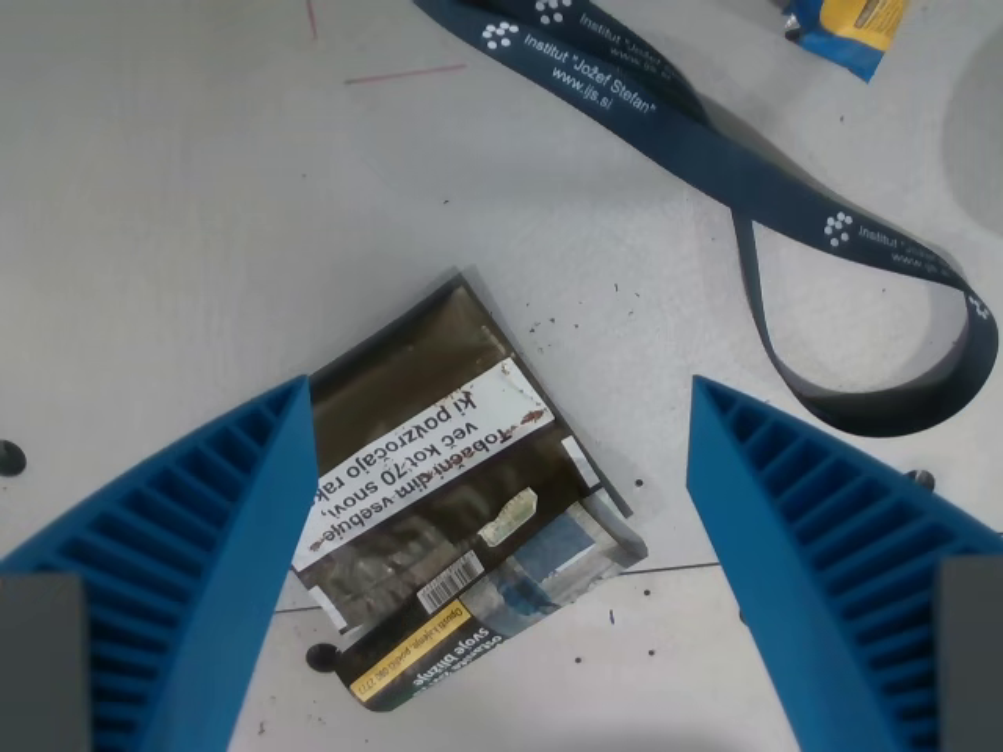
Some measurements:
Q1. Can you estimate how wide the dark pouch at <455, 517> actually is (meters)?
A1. Measured across, the dark pouch at <455, 517> comes to 0.143 meters.

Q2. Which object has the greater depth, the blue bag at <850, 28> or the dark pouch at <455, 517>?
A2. Of the two, the blue bag at <850, 28> and the dark pouch at <455, 517>, the farther is the dark pouch.

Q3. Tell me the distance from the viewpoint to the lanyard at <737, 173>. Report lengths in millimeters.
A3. The range from the camera to the lanyard at <737, 173> is 350 millimeters.

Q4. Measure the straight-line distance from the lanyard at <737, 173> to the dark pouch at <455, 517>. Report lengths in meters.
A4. The lanyard at <737, 173> and the dark pouch at <455, 517> sit about 0.186 meters from each other.

